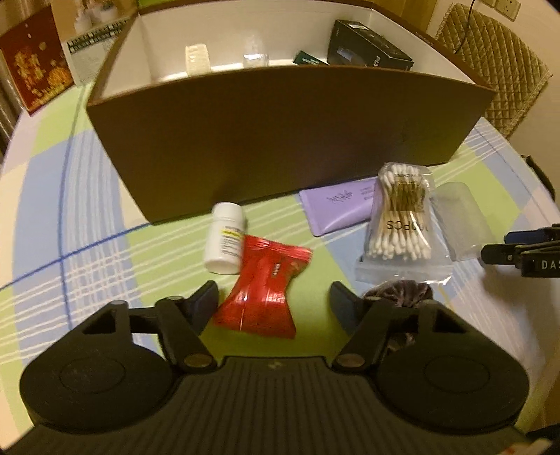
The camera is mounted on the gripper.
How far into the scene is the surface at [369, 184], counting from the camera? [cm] Approx. 21.3 centimetres
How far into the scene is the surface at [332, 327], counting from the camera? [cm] Approx. 17.0 centimetres
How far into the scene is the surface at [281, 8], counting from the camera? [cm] Approx. 26.3 centimetres
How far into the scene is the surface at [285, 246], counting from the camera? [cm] Approx. 18.9 centimetres
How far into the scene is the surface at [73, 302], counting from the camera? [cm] Approx. 15.7 centimetres
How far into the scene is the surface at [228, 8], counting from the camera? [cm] Approx. 24.7 centimetres
